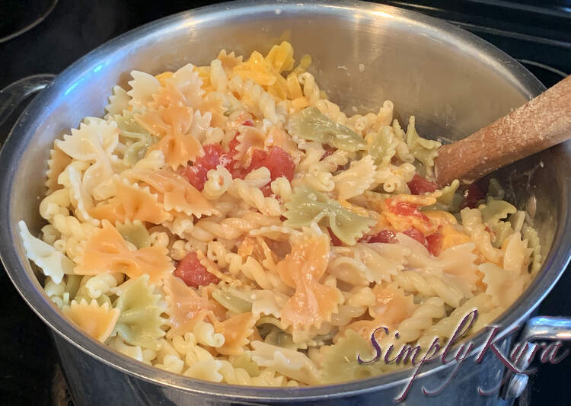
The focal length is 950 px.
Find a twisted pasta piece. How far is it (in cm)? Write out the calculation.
Pixel: (455, 319)
Opposite edges: (418, 343), (489, 296)
Apparent size = √((489 − 418)² + (343 − 296)²) = 85 px
True size ≈ 3.4 cm
Depth = focal length × true size ÷ apparent size = 950 × 3.4 ÷ 85 = 38.0 cm
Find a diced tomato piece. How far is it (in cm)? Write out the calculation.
Pixel: (273, 162)
Opposite edges: (252, 156), (295, 168)
Apparent size = √((295 − 252)² + (168 − 156)²) = 45 px
True size ≈ 2.1 cm
Depth = focal length × true size ÷ apparent size = 950 × 2.1 ÷ 45 = 44.3 cm
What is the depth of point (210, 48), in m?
0.487
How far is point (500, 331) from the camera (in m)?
0.333
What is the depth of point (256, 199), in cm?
41.9
